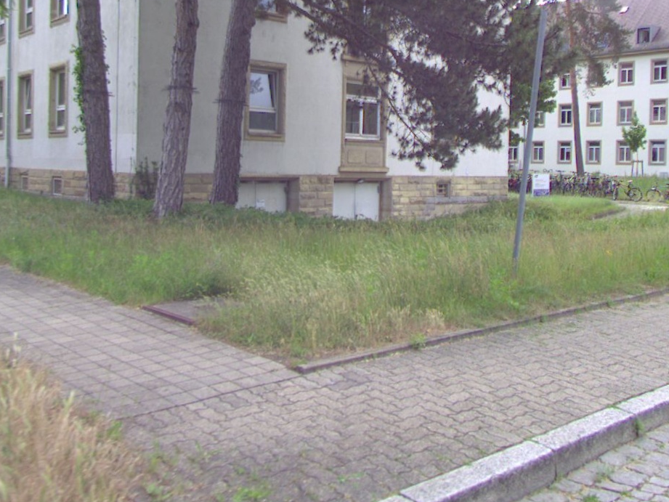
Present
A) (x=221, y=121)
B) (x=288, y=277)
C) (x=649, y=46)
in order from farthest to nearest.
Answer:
(x=649, y=46) > (x=221, y=121) > (x=288, y=277)

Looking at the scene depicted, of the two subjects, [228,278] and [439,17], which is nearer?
[228,278]

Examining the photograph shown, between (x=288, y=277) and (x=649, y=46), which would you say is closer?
(x=288, y=277)

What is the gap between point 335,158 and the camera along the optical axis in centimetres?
2296

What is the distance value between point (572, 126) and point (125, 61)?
196 ft

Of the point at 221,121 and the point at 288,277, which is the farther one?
the point at 221,121

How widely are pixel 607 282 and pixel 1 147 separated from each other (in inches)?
932

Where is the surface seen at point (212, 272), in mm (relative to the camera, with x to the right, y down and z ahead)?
(-1180, 192, 6971)

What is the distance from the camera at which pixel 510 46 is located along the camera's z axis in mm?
12093

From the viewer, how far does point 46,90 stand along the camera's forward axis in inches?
880

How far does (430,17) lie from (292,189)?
9430mm

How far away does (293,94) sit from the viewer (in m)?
21.5

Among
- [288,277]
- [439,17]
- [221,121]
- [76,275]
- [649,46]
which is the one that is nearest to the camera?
[288,277]

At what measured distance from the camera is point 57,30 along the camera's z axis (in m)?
21.6

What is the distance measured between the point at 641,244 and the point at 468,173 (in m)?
18.1

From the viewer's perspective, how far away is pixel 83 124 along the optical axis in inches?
569

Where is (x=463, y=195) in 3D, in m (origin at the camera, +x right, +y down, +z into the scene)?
(4.84, -2.03, 27.59)

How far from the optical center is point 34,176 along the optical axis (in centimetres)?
2335

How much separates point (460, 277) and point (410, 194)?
18881 millimetres

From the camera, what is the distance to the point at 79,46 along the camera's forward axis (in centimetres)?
1400

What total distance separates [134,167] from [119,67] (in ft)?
8.91

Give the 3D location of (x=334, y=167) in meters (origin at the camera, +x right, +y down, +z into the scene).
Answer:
(-0.01, -2.57, 22.97)

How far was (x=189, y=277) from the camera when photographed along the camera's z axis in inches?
276
